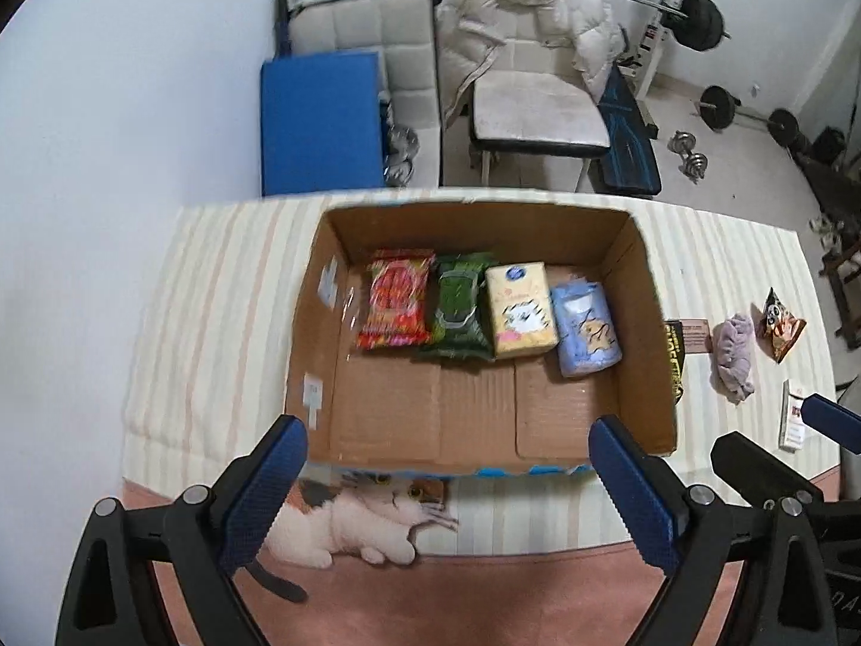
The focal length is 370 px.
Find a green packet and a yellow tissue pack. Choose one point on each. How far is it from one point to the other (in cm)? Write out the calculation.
Green packet: at (457, 303), depth ≈ 36.9 cm
Yellow tissue pack: at (516, 311), depth ≈ 36.3 cm
Gap in the image plane ≈ 6.0 cm
Depth gap = 36.9 - 36.3 = 0.6 cm
Straight-line distance = √(gap in the image plane² + depth gap²) = √(6.0² + 0.6²) = 6.0 cm
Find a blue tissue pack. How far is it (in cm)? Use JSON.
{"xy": [584, 327], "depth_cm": 37.3}
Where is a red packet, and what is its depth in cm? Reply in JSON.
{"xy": [393, 300], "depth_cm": 37.9}
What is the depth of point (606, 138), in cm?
93.0
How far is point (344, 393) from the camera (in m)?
0.380
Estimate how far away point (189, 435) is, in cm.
36.8
